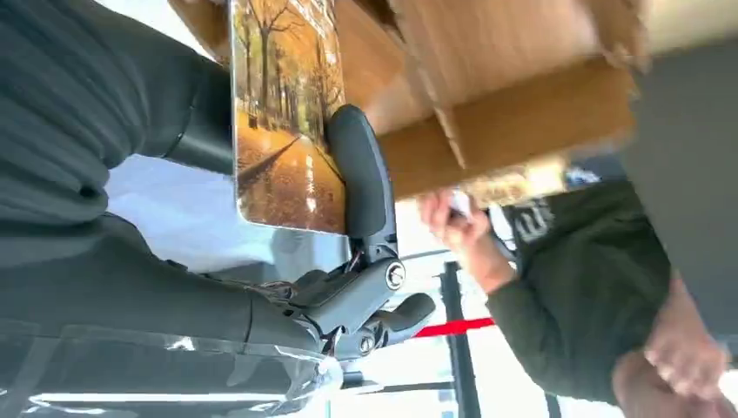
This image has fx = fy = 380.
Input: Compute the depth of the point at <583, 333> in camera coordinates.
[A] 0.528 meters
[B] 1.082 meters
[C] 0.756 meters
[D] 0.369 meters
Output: [C]
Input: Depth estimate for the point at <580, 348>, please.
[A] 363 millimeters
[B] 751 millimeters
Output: [B]
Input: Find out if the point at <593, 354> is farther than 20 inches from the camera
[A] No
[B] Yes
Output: [B]
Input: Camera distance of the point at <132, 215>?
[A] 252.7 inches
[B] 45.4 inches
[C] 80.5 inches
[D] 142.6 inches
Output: [C]
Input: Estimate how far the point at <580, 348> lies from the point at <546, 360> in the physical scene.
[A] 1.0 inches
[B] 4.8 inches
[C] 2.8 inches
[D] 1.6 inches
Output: [C]
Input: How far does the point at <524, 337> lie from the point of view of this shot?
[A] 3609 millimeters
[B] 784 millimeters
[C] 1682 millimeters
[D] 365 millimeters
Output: [B]
